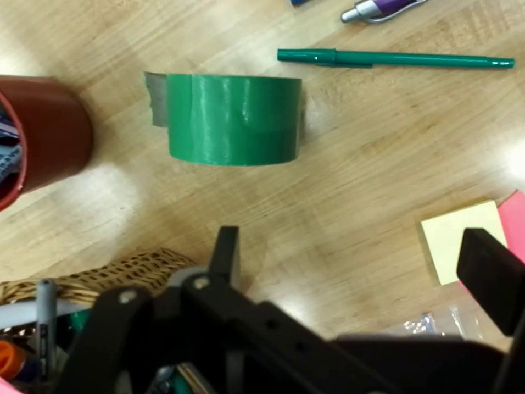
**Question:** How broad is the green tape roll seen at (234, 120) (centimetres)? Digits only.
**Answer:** 4.7

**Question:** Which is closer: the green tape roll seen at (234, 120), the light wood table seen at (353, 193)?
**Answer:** green tape roll

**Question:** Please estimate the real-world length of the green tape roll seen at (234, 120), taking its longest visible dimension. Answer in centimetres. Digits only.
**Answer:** 9.9

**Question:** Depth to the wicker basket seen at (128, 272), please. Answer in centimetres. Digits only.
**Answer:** 26.7

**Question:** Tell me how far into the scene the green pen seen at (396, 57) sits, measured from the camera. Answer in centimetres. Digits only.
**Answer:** 26.6

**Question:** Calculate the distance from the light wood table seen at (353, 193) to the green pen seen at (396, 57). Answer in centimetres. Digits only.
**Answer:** 9.8

